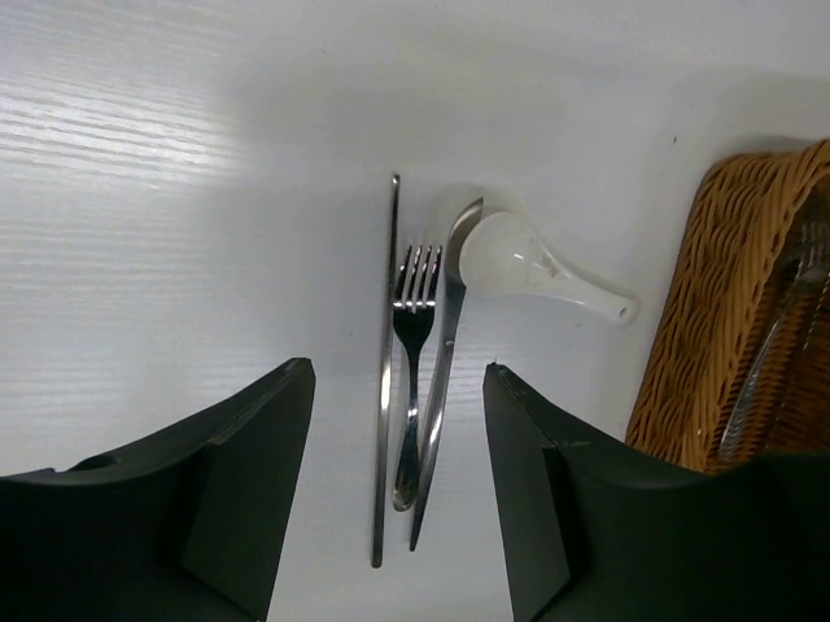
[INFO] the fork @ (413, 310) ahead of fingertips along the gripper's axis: 9.0 cm.
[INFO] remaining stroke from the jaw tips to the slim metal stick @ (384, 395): 6.1 cm.
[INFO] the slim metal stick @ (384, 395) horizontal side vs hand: Left.
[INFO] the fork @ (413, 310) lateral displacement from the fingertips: Right by 0.4 cm.
